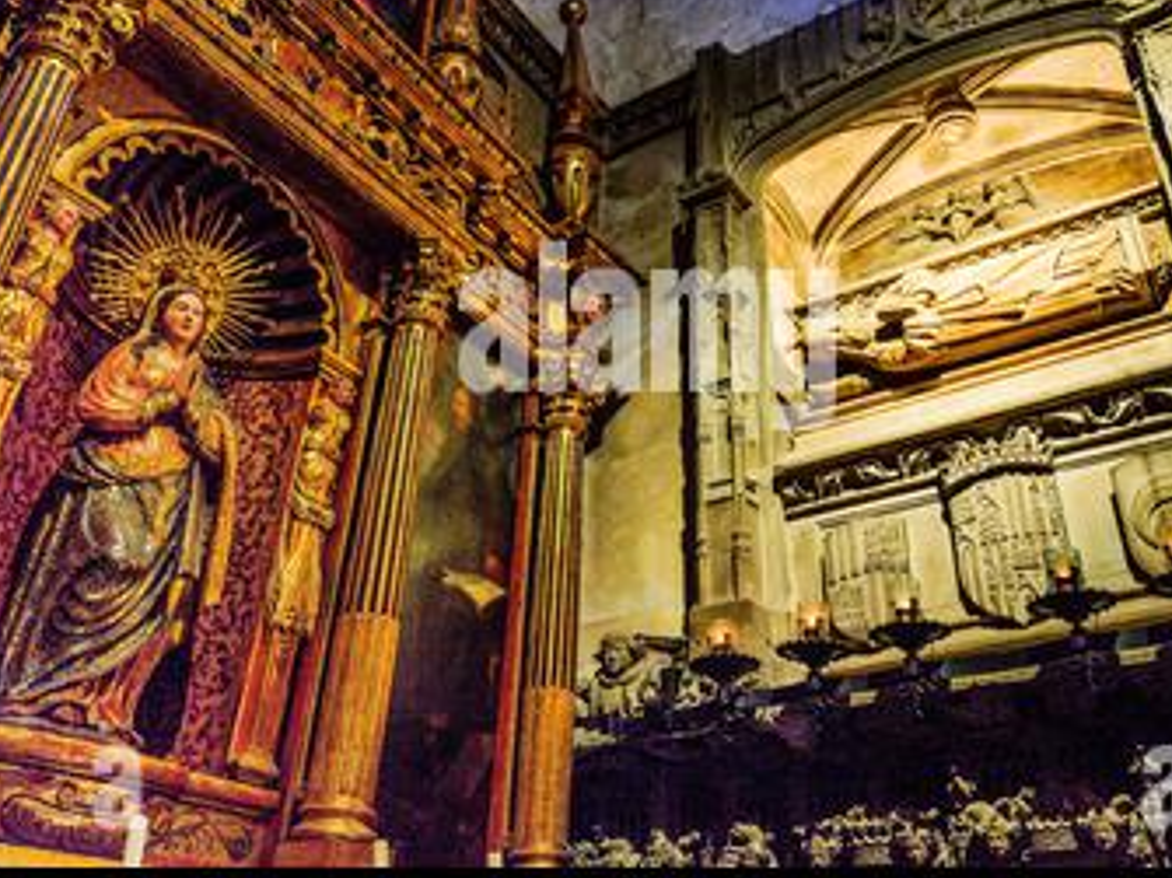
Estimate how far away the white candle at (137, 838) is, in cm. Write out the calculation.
Endpoints: (139, 809), (133, 867)
True size ≈ 22.0 cm
Apparent size = √((139 − 133)² + (867 − 809)²) = 58 px
Focal length ≈ 1010 px
Depth = focal length × true size / apparent size = 1010 × 22.0 / 58 = 383.1 cm
